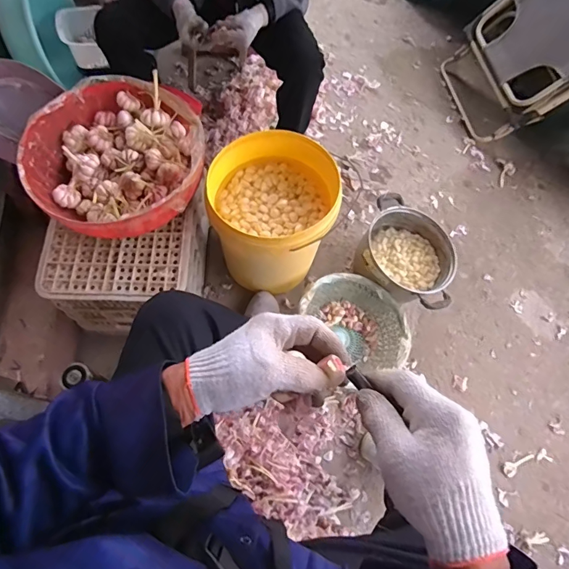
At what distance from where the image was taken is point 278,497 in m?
1.10

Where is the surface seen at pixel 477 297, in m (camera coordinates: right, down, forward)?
(0.720, 0.050, 1.631)

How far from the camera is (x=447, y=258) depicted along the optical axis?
1.42 metres

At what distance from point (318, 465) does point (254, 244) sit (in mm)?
649

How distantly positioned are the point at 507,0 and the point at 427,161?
95.9cm

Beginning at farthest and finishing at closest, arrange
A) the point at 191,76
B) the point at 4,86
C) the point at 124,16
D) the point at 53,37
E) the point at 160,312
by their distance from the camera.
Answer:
the point at 191,76
the point at 53,37
the point at 124,16
the point at 4,86
the point at 160,312

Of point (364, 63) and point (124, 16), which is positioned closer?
point (124, 16)

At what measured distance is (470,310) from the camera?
62.81 inches

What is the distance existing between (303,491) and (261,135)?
956 millimetres

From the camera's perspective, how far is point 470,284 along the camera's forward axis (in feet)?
5.39

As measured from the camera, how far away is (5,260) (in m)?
1.22

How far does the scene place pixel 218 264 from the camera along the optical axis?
1.40 metres

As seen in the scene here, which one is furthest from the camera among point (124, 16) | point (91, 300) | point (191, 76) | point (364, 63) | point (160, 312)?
point (364, 63)

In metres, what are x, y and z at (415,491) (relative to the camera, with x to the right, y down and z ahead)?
(0.097, 0.156, 0.322)

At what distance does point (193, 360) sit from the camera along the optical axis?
0.39 m

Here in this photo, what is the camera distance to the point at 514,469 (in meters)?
1.37

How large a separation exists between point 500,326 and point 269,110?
1.22 meters

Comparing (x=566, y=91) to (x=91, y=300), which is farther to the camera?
(x=566, y=91)

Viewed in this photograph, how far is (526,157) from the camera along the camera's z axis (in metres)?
2.14

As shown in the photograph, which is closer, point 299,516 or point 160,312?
point 160,312

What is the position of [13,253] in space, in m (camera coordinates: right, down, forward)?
(-0.854, -0.098, 1.239)

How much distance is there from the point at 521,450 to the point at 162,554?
4.626ft

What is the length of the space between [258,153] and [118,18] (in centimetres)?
71.1
